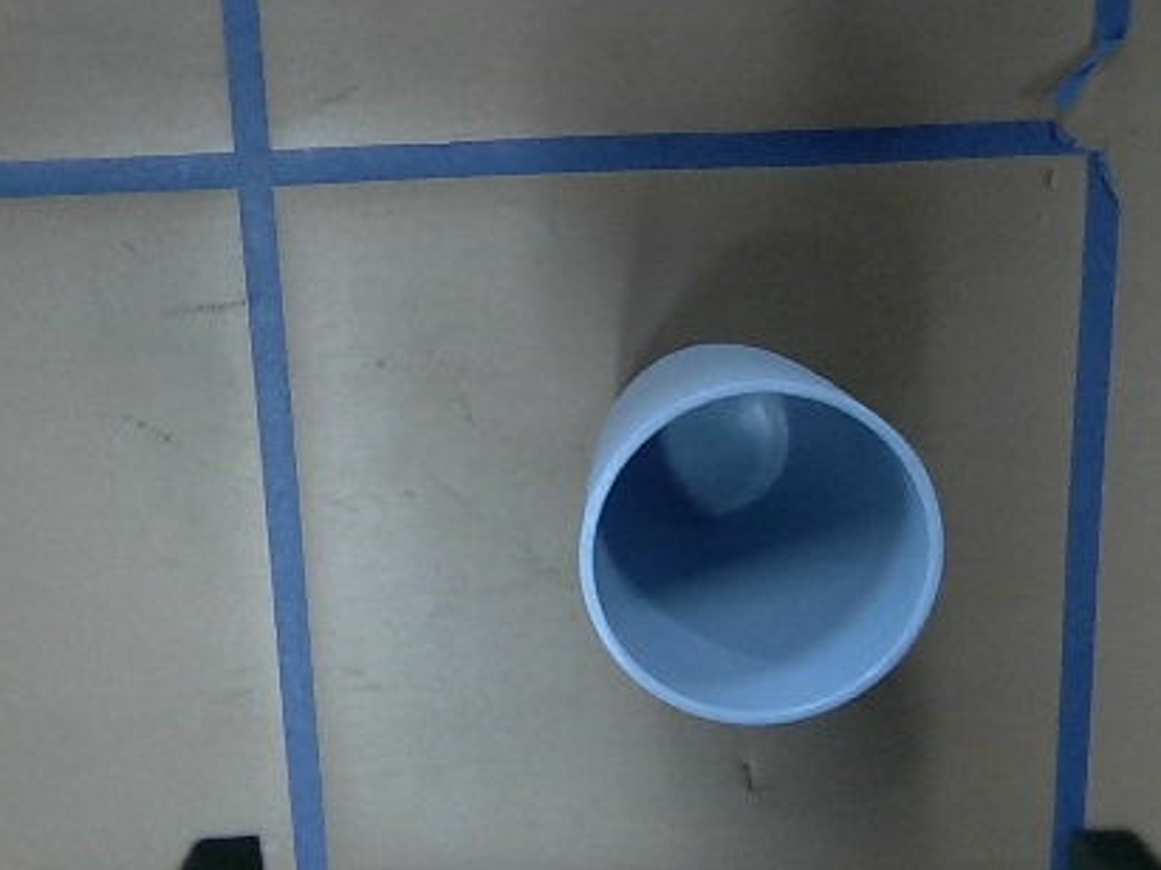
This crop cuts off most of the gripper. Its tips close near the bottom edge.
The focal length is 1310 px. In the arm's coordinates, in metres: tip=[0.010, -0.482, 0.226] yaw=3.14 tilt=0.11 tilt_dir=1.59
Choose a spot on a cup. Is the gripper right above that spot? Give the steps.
Cup: at (761, 521)
Spot straight below the gripper: (610, 411)
Gap right in the picture ~ 0.043 m
Gap up in the picture ~ -0.033 m
Picture right, in the arm's axes = (cos(yaw), sin(yaw)) = (cos(3.14), sin(3.14)) = (-1.000, 0.002)
Picture up, in the arm's axes = (-sin(yaw), cos(yaw)) = (-0.002, -1.000)
Move = gap right * picture right + gap up * picture up = 0.043 * (-1.000, 0.002) + (-0.033) * (-0.002, -1.000) = (-0.043, 0.033) m
Goal = tip + move = (0.010, -0.482) + (-0.043, 0.033) = (-0.033, -0.449) m
Length of the move = sqrt((-0.043)**2 + 0.033**2) = 0.054 m
Lined up (within 0.02 m)? 0.054 >= 0.02, so no
